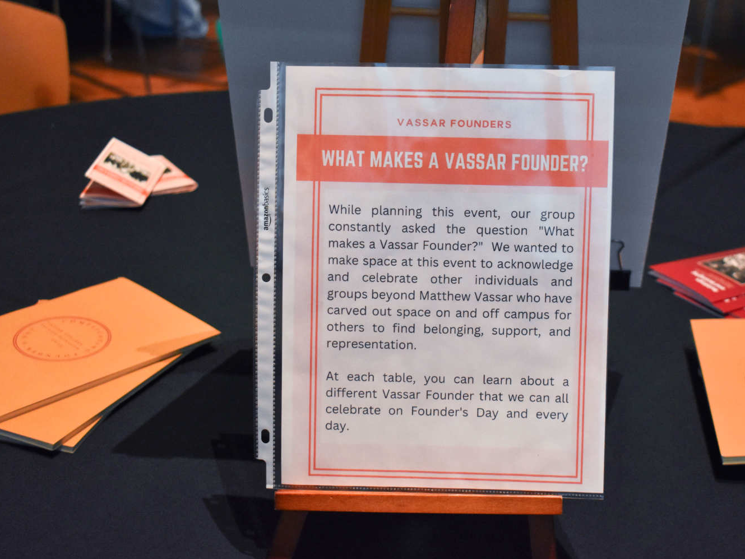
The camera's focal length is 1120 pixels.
camera to the easel leg @ (542, 545) distance pls
Measure in millimeters. A rough figure will do. Say it as you would aloud.

seven hundred forty-eight millimetres

Tell me the distance between the camera and the wooden easel @ (415, 504). Measure in millimeters. A rough figure will do. Say it as you would aloud.

seven hundred thirty-two millimetres

Is it more than 400 millimetres from the camera to the clear plastic sheet protector?

yep

